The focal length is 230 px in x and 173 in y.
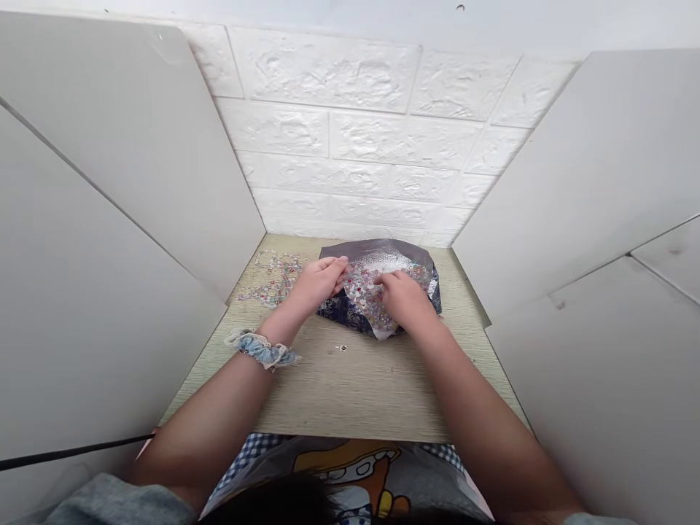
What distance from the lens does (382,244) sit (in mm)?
422

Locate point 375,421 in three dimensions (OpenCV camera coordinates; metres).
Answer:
(0.029, 0.235, 0.256)

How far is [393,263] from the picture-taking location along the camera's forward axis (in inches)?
17.17

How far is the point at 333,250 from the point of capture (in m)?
0.45

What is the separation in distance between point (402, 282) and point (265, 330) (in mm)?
188

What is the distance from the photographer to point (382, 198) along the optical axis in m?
0.40

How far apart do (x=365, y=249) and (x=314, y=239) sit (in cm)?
11.6

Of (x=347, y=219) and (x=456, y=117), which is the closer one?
(x=456, y=117)

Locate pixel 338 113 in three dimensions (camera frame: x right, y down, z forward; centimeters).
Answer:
(-1.4, -24.7, 29.1)

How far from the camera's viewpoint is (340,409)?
0.862 feet

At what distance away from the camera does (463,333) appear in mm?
347

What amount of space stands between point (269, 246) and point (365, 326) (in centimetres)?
28.4

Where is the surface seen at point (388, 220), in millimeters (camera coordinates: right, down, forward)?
(74, -106, 444)

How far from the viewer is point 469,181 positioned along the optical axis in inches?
14.05

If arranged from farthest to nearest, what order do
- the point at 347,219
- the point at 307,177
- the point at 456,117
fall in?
the point at 347,219
the point at 307,177
the point at 456,117

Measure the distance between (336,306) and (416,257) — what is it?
8.22 inches

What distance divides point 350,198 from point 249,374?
356 millimetres

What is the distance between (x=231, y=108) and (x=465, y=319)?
1.667ft

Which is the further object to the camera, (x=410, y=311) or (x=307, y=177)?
(x=307, y=177)

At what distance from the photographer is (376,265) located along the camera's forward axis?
43.3 centimetres

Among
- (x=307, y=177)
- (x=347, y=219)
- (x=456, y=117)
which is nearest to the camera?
(x=456, y=117)

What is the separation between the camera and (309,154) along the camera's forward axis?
13.41 inches

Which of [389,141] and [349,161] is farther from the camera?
[349,161]
